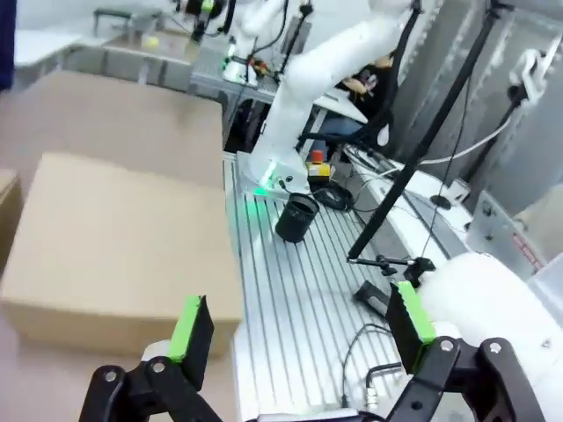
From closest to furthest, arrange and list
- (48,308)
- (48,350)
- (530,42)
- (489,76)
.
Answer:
1. (48,308)
2. (48,350)
3. (530,42)
4. (489,76)

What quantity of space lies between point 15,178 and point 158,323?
0.855 feet

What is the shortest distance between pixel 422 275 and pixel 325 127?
59.99 inches

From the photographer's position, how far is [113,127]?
625 millimetres

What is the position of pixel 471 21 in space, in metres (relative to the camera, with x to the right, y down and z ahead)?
(1.741, -1.776, 2.155)

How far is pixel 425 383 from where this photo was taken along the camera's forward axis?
72mm

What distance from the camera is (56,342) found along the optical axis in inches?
10.24

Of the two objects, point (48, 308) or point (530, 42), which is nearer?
point (48, 308)

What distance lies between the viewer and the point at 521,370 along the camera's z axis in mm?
67

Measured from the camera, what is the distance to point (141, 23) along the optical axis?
1779 mm

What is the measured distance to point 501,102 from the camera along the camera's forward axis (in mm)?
2077

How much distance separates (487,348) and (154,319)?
25.9 cm

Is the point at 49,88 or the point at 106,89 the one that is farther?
the point at 106,89

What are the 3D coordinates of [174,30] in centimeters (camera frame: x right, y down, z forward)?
(-80.0, -138.7, 201.6)

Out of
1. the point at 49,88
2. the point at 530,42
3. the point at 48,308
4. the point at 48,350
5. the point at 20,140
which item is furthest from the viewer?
the point at 530,42

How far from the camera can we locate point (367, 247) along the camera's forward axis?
896mm

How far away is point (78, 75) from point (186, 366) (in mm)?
1020

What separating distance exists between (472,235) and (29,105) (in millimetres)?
1326

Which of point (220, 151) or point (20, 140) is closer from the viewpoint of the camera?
point (20, 140)

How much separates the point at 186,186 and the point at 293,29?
2244 mm

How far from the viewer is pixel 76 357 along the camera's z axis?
0.27 m

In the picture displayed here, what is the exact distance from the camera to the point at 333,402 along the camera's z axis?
480mm

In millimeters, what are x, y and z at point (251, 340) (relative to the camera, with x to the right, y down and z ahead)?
(-53, 218, 525)
